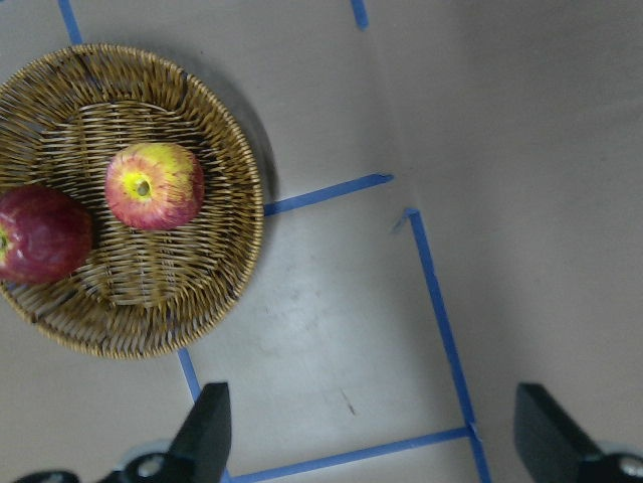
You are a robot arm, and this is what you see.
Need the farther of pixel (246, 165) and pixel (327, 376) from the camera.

pixel (327, 376)

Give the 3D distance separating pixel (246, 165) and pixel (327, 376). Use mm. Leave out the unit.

200

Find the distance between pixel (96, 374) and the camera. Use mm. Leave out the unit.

433

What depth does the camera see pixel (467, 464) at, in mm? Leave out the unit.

423

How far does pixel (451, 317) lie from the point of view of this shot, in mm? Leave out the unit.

405

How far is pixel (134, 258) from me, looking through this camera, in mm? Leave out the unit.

411

